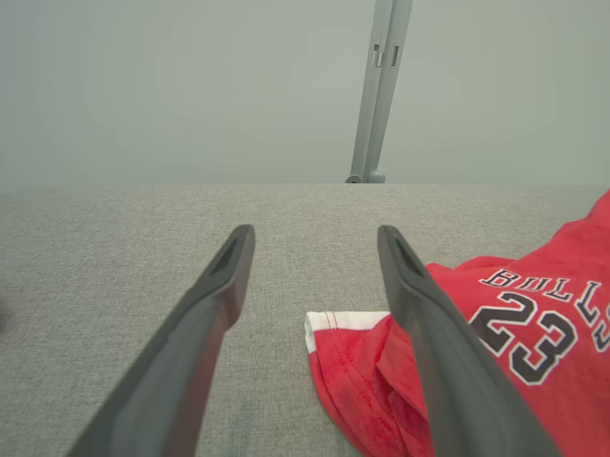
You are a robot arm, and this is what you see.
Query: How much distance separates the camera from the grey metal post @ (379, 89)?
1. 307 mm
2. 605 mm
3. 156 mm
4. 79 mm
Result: 2
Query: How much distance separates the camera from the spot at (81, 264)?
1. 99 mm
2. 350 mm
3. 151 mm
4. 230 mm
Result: 4
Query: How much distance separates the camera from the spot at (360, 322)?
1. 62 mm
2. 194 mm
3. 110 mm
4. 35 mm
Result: 2
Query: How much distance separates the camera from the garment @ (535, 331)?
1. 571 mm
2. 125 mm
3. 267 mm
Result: 2
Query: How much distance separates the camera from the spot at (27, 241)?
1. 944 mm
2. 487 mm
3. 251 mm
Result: 3
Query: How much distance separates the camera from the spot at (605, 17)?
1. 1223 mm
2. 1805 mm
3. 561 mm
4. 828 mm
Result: 3
